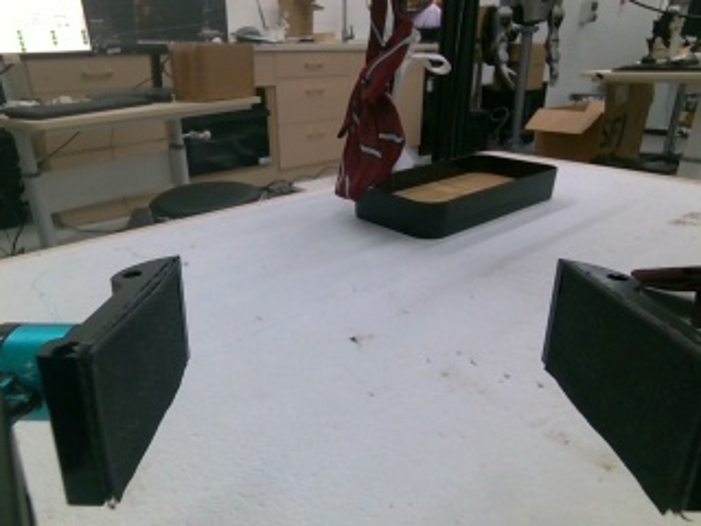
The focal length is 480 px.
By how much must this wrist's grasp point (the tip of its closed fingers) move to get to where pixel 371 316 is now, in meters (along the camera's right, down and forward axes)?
(0.009, 0.023, 0.155)

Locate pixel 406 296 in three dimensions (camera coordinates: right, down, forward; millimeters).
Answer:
(33, 21, 291)

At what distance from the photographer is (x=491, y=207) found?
0.416 meters

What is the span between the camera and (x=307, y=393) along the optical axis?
0.681 ft

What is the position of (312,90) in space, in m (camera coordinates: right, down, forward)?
(-0.239, -1.056, 2.908)

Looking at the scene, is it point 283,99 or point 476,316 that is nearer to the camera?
point 476,316

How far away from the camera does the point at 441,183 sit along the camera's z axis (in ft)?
1.659

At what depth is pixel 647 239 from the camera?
1.243 ft

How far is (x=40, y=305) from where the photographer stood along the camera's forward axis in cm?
27.8

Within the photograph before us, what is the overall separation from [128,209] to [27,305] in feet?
7.487

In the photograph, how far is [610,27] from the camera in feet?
11.827

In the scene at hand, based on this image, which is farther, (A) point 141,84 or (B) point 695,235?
(A) point 141,84

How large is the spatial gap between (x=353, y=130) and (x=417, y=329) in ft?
0.606

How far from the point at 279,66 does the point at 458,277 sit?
2.696 metres

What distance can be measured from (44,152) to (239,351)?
7.899 ft

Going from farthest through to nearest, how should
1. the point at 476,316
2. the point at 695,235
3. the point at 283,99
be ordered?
1. the point at 283,99
2. the point at 695,235
3. the point at 476,316

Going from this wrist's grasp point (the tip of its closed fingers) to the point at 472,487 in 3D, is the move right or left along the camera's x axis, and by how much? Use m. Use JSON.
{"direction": "right", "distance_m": 0.039}

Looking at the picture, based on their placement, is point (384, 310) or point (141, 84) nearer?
point (384, 310)

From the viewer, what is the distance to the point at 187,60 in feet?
4.919

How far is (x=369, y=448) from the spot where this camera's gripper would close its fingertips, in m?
0.090

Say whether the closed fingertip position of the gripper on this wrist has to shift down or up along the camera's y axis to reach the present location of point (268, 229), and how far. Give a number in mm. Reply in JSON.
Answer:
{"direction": "up", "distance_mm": 36}

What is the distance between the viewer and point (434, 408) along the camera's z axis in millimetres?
200

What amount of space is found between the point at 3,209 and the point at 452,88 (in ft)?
6.882

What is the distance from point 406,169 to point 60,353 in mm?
436

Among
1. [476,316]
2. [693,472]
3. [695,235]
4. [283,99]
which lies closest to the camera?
[693,472]

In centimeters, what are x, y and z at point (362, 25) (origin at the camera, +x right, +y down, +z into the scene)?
(7.8, -162.6, 325.2)

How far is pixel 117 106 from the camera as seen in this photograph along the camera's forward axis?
1.379 metres
